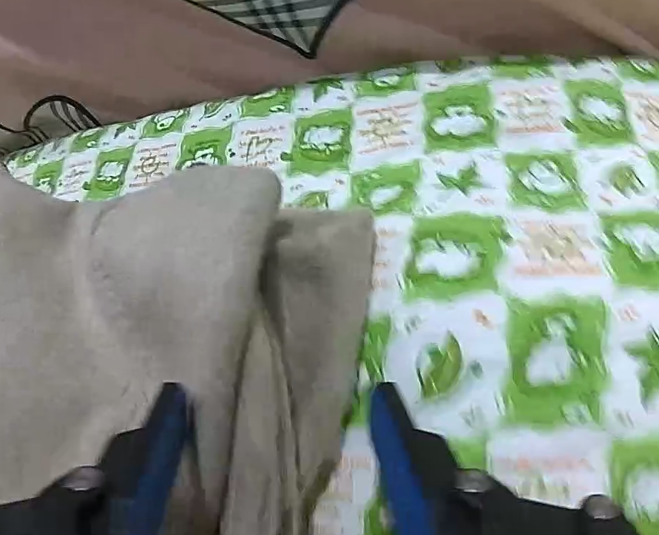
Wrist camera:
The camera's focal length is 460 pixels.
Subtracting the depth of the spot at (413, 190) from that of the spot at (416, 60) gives five centimetres.
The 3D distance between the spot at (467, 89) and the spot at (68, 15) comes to twenty-eight centimetres.
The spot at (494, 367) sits fifteen centimetres from the camera.
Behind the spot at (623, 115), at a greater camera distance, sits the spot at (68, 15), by six centimetres.
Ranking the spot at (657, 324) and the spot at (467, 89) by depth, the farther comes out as the spot at (467, 89).
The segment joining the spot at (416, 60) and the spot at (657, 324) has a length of twenty-one centimetres.
